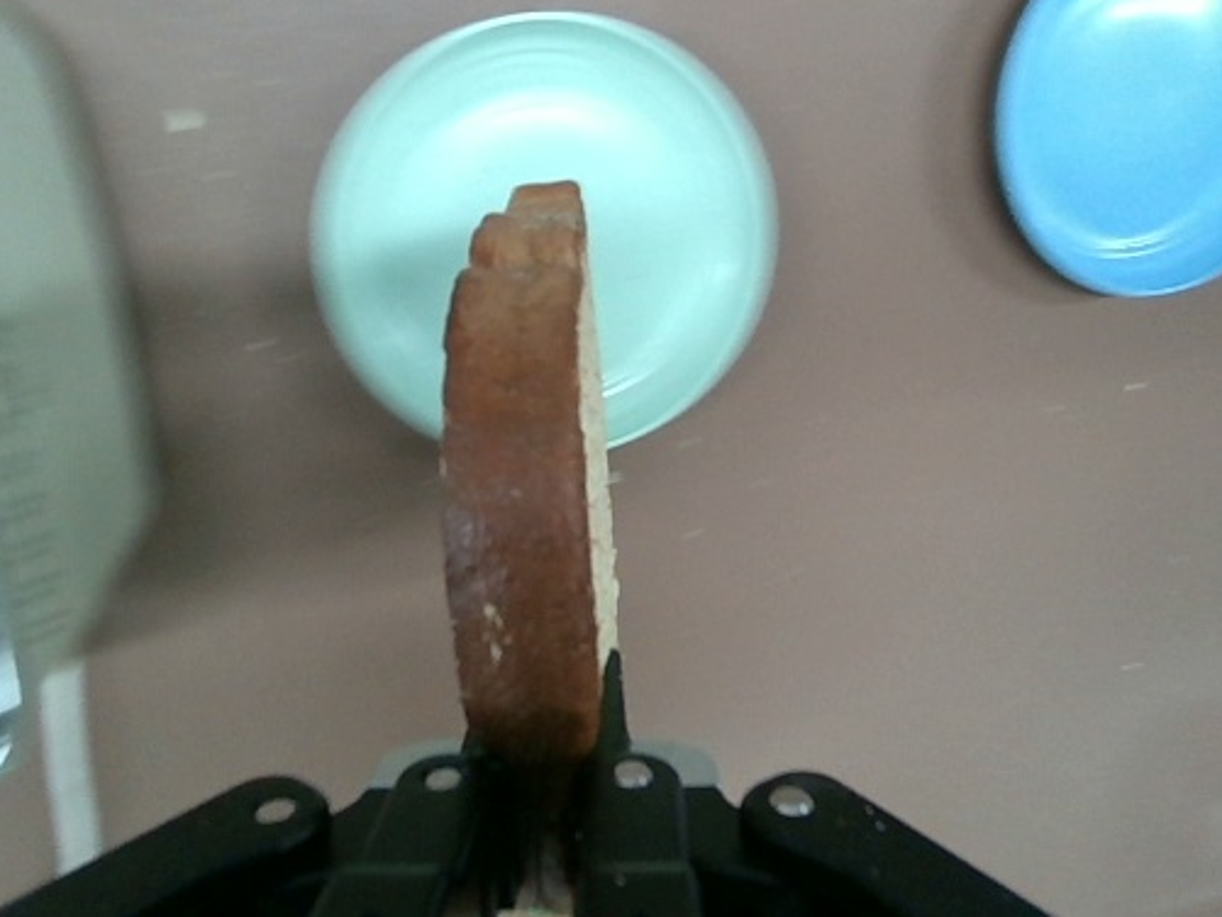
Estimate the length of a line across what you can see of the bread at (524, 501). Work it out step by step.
Real span ≈ 7.6 cm
Endpoints: (504, 216), (544, 764)
Apparent span = √((544 - 504)² + (764 - 216)²) = 549 px
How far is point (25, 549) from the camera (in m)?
0.273
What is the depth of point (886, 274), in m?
0.486
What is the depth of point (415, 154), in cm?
40.8
